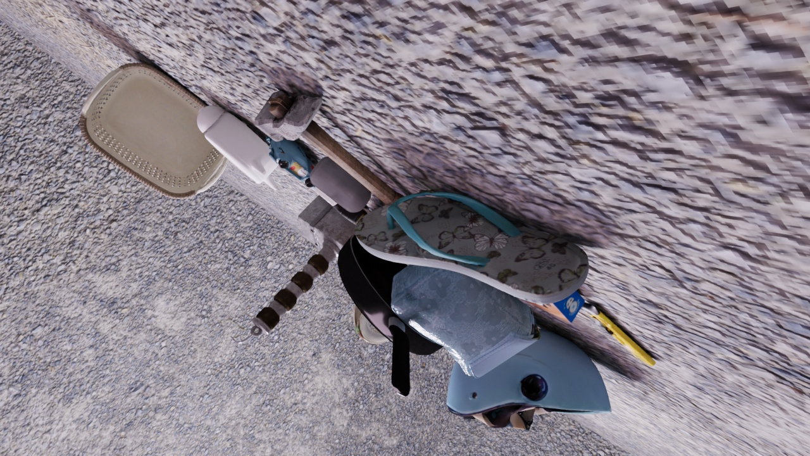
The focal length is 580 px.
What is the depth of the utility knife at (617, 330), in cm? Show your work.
Edges: (583, 304), (654, 364)
Physical size across the view ≈ 11.2 cm
Size in pixels = √((654 − 583)² + (364 − 304)²) = 93 px
Distance = focal length × physical size ÷ size in pixels = 580 × 11.2 ÷ 93 = 69.8 cm
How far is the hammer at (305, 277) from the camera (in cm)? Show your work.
Edges: (337, 210), (251, 335)
Physical size across the view ≈ 27.5 cm
Size in pixels = √((337 − 251)² + (335 − 210)²) = 152 px
Distance = focal length × physical size ÷ size in pixels = 580 × 27.5 ÷ 152 = 104.9 cm
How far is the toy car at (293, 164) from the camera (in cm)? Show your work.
Edges: (266, 139), (311, 171)
Physical size across the view ≈ 8.3 cm
Size in pixels = √((311 − 266)² + (171 − 139)²) = 55 px
Distance = focal length × physical size ÷ size in pixels = 580 × 8.3 ÷ 55 = 87.5 cm
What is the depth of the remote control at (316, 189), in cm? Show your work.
Edges: (280, 160), (337, 204)
Physical size across the view ≈ 11.4 cm
Size in pixels = √((337 − 280)² + (204 − 160)²) = 72 px
Distance = focal length × physical size ÷ size in pixels = 580 × 11.4 ÷ 72 = 91.8 cm
